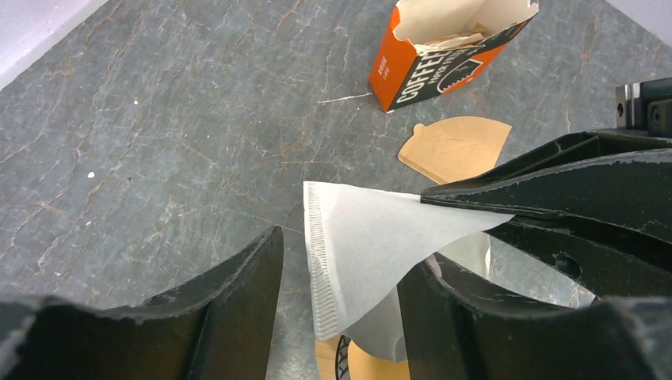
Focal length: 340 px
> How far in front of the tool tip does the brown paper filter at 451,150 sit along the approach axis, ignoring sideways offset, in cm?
23.0 cm
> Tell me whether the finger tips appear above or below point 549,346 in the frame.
above
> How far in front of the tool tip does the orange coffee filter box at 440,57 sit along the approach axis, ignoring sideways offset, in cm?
22.4 cm
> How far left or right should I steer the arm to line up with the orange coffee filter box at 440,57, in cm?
9.8 cm to the right
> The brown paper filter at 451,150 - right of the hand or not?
yes
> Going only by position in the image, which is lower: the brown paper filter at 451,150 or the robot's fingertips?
the robot's fingertips
